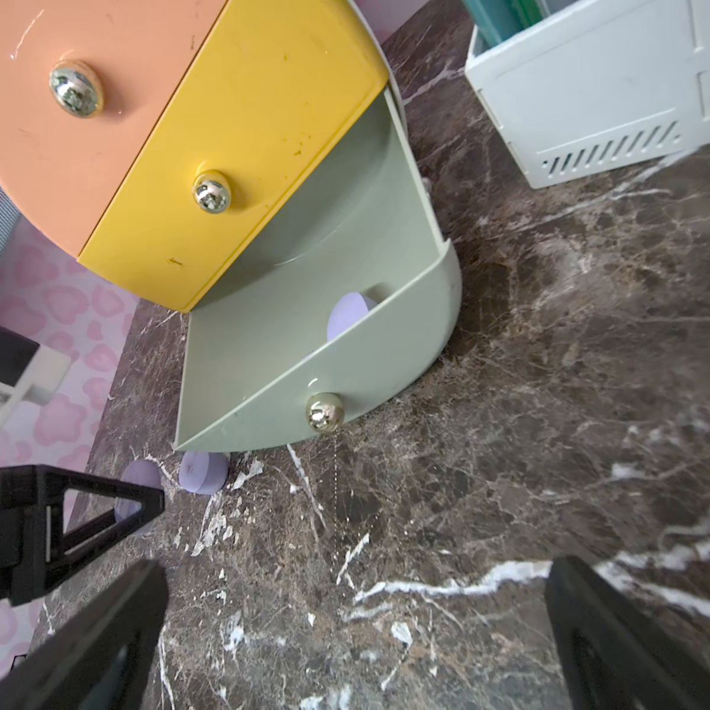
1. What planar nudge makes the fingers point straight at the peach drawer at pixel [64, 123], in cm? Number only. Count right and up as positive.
-15.0, +9.7
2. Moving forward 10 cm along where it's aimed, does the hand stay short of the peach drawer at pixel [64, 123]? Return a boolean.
True
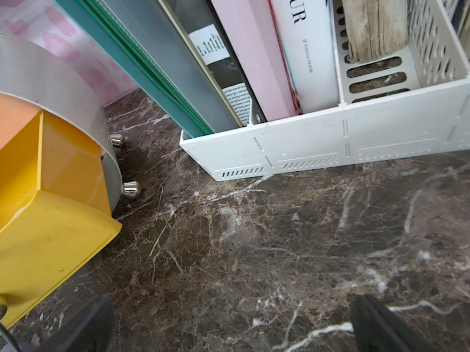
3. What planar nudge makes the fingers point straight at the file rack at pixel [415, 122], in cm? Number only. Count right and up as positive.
+15.2, +2.8
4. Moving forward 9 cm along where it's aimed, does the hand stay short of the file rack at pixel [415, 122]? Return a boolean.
True
